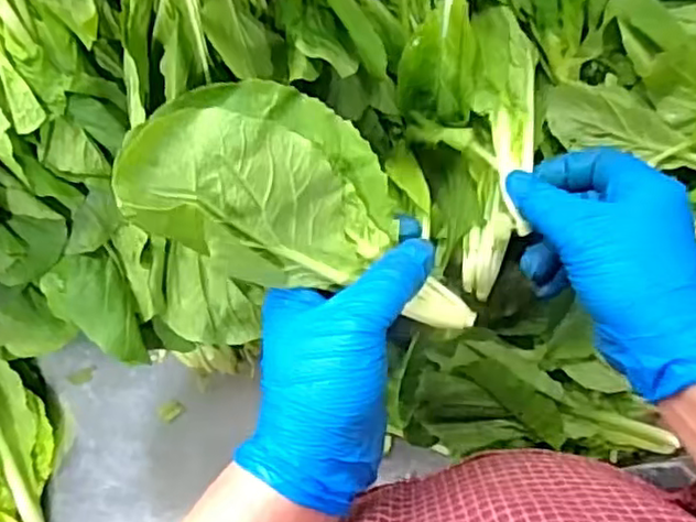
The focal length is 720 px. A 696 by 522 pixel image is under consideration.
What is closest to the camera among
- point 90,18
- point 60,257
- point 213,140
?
point 213,140

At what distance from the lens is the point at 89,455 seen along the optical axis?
542 mm

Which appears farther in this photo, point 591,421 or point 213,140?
point 591,421

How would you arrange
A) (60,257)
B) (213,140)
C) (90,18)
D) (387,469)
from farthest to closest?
(387,469), (60,257), (90,18), (213,140)

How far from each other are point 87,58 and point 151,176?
0.450 feet

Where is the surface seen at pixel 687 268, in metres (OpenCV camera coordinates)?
(0.161, 0.003, 0.350)

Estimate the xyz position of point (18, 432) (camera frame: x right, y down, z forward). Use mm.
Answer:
(-241, 125, 519)

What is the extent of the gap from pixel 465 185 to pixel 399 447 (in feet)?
0.639

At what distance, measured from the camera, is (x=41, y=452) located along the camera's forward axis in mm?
526

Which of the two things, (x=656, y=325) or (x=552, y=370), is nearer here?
(x=656, y=325)

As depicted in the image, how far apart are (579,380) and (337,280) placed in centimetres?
21.1

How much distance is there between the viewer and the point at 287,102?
0.347 metres

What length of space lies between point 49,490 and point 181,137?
363 mm

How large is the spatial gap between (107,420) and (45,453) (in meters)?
0.050

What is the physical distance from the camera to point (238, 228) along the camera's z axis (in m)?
0.319

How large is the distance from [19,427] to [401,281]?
0.346 metres

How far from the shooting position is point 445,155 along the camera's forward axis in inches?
17.81

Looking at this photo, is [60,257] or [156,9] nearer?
[156,9]

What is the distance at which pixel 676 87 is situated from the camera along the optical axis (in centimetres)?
44.1

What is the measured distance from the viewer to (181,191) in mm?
312

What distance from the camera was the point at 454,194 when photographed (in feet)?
1.489

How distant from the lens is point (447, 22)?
0.444 m

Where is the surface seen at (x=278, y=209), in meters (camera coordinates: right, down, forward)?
(-0.031, -0.023, 0.320)
